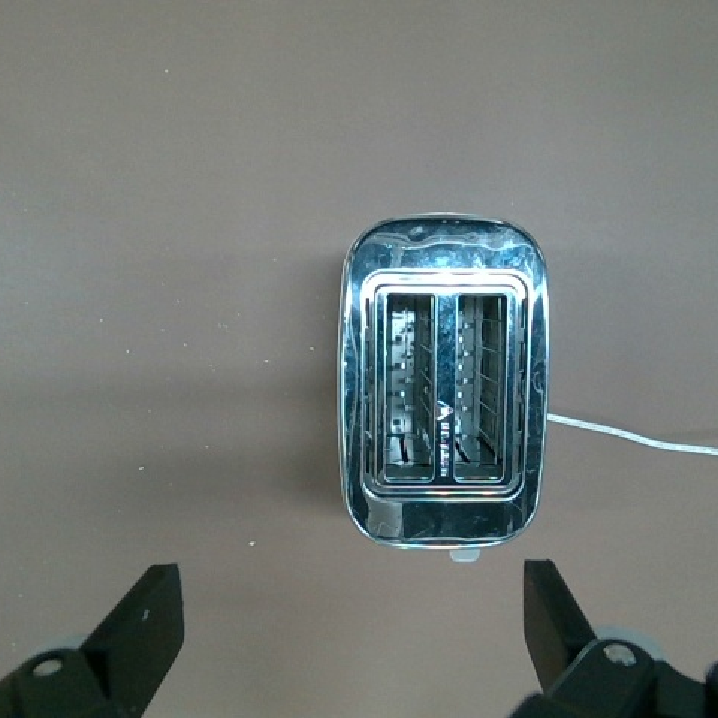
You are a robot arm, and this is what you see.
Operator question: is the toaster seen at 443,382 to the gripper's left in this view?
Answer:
no
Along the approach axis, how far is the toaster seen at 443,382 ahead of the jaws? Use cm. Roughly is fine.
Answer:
26 cm
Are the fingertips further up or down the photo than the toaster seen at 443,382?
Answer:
down
